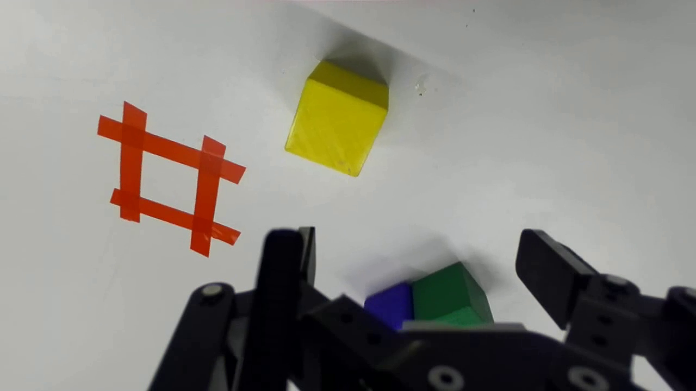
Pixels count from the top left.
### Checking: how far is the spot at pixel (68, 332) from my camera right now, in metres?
0.450 metres.

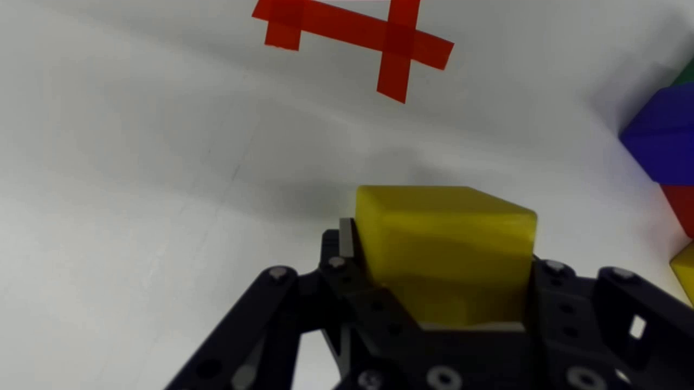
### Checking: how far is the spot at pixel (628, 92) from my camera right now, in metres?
0.252 metres.

